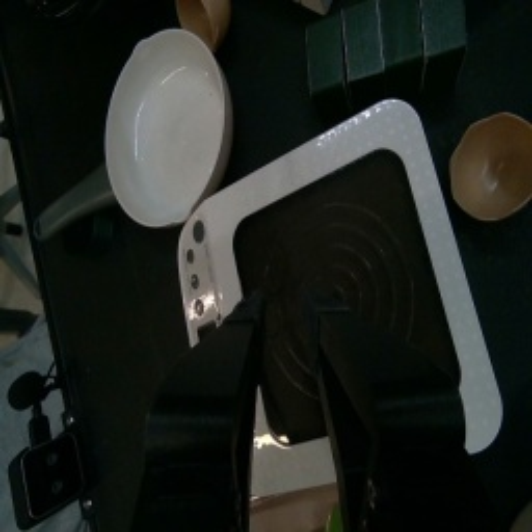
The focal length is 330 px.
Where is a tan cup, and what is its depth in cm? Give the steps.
Location: (208, 19)
Edge pixels: (181, 25), (227, 25)
Apparent span = 227 - 181 = 46 px
Physical span ≈ 3.8 cm
Distance = focal length * physical span / apparent span = 330 * 3.8 / 46 = 27.3 cm
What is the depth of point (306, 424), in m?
0.200
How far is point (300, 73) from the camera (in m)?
0.252
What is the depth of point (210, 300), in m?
0.225
